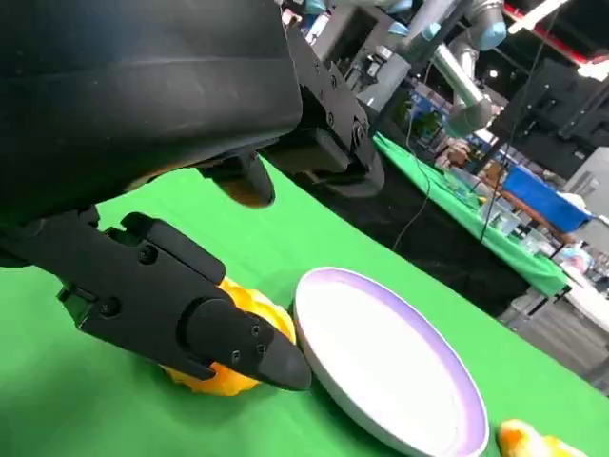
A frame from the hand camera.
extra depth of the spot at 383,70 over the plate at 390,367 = 1.28 m
